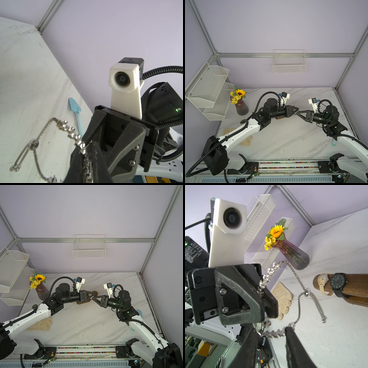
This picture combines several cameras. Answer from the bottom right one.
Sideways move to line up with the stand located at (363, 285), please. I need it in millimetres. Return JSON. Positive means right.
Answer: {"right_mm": 208}
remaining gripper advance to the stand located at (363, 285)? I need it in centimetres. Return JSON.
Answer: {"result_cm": 13.6}
